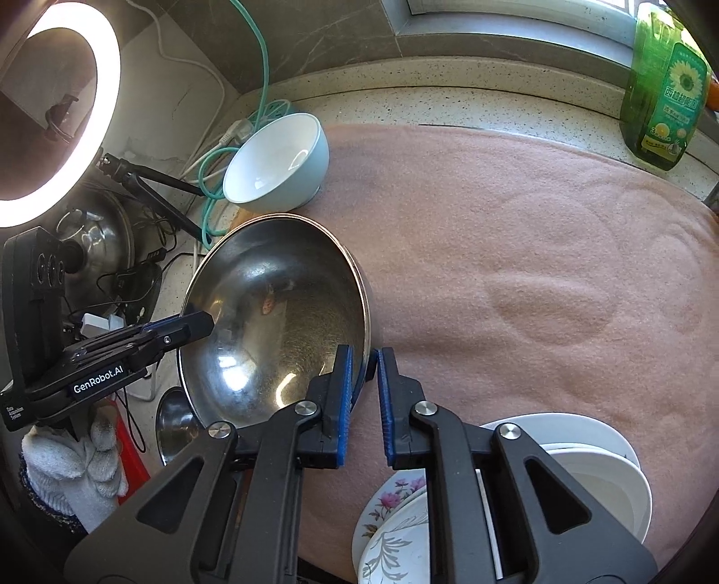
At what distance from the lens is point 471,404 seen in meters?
0.156

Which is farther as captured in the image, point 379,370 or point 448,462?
point 379,370

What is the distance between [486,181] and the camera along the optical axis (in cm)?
20.2

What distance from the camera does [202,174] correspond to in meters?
0.309

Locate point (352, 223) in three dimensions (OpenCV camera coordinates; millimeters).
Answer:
(-7, -52, 233)

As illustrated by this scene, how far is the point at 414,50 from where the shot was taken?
275 millimetres

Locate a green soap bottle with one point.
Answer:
(664, 90)

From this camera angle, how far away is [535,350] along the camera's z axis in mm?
150

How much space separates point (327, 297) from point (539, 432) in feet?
0.475

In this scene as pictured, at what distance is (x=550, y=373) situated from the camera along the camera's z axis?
0.464 feet

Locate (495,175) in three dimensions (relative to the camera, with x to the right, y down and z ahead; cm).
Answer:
(11.3, -9.1, 20.1)

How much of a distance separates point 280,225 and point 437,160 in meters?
0.156

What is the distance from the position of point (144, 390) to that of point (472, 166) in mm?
538

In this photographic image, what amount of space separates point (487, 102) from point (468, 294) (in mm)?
275

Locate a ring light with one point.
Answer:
(59, 112)

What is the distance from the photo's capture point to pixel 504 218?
187mm

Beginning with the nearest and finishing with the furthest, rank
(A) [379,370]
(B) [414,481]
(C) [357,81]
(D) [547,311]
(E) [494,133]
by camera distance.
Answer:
(A) [379,370]
(B) [414,481]
(D) [547,311]
(E) [494,133]
(C) [357,81]

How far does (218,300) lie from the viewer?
0.579 feet

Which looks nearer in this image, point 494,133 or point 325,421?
point 325,421
